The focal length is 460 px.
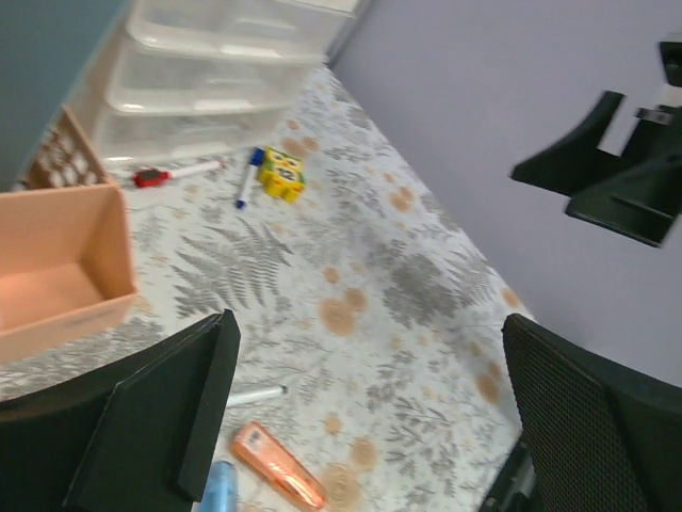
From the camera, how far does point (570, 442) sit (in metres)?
0.09

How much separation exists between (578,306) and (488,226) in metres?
0.21

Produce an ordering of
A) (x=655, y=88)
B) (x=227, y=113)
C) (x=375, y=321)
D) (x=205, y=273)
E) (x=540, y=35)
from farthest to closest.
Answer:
(x=540, y=35)
(x=655, y=88)
(x=375, y=321)
(x=227, y=113)
(x=205, y=273)

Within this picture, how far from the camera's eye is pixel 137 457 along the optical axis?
0.09m

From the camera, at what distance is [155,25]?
353 millimetres

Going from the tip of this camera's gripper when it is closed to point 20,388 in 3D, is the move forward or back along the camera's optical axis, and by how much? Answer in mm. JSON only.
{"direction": "forward", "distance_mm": 152}

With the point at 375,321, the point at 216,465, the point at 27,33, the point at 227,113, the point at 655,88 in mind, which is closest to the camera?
the point at 27,33

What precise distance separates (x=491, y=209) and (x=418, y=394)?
44.4cm

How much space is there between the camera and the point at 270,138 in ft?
1.95

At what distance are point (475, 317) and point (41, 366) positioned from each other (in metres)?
0.51

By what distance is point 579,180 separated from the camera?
412mm

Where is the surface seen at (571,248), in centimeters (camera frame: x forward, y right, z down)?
(74.8, 39.2, -1.4)

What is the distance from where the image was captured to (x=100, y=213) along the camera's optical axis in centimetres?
33.5

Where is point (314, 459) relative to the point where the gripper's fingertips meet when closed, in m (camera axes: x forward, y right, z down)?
(0.229, -0.030, 0.147)

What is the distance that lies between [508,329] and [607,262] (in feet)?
2.30

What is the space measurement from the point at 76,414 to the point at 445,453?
1.471 feet

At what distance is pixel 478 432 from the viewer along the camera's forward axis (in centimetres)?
50.1

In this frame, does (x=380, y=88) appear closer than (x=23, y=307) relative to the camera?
No

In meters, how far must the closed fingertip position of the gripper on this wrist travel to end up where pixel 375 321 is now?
0.38

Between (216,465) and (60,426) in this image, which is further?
(216,465)

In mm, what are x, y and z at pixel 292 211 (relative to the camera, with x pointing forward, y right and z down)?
(554, -57, -53)

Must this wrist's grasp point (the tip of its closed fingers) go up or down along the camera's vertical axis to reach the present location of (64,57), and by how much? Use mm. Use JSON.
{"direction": "up", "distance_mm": 135}

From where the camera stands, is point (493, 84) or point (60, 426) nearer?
point (60, 426)

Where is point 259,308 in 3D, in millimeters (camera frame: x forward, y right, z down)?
(440, -76, 50)

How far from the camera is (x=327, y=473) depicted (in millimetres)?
377

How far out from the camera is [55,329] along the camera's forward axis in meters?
0.31

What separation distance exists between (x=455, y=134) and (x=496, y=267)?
0.25m
